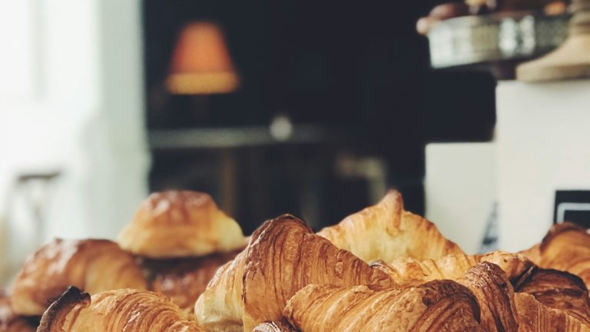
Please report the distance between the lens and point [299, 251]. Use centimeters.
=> 72.8 cm
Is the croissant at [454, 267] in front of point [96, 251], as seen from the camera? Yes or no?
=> Yes
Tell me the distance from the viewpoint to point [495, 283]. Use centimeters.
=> 69.9 cm
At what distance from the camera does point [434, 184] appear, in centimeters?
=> 97.1 cm
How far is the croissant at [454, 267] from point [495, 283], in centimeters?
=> 6.7 cm
